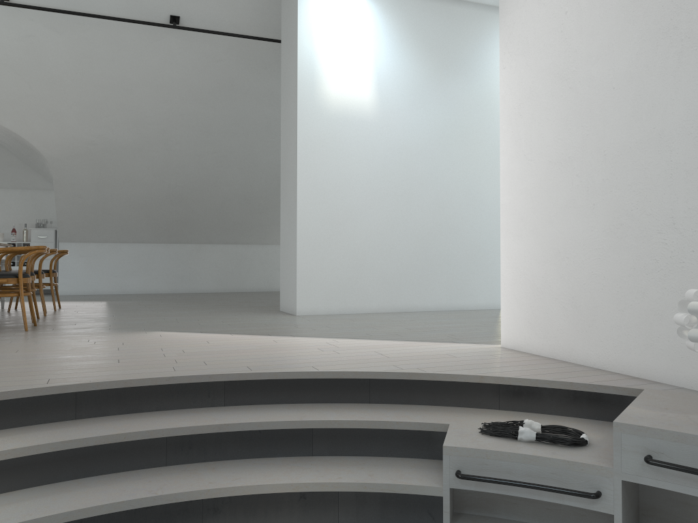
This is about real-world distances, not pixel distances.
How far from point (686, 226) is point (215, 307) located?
5.95m

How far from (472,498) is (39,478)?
1.86m

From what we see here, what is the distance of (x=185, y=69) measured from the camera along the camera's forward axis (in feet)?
26.9

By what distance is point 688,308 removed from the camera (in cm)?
222

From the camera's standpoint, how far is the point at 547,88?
3803mm

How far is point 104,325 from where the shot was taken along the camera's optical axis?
218 inches

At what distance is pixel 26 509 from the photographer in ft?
7.55

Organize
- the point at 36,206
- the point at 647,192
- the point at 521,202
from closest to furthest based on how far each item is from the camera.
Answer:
the point at 647,192 → the point at 521,202 → the point at 36,206

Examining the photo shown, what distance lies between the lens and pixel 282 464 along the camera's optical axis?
2805 mm

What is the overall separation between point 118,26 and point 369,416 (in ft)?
21.2

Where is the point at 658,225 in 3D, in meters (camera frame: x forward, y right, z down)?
(3.02, 1.55, -0.09)

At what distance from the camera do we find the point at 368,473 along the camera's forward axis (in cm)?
269

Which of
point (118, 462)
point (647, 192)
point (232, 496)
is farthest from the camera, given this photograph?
point (647, 192)

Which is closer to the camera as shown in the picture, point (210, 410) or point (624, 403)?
point (624, 403)

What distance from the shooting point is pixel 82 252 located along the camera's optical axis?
10.5 metres

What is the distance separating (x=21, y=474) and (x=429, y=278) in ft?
17.3

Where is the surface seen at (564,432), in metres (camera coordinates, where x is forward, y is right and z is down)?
(2.67, 0.95, 0.84)

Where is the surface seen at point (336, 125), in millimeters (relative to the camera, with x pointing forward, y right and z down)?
(6835, -143, -1333)

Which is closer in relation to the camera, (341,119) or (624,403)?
(624,403)

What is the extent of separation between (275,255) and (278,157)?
2.50 metres

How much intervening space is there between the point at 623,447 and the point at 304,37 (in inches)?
221

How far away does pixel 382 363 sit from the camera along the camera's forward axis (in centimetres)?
352

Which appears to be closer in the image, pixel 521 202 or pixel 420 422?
pixel 420 422
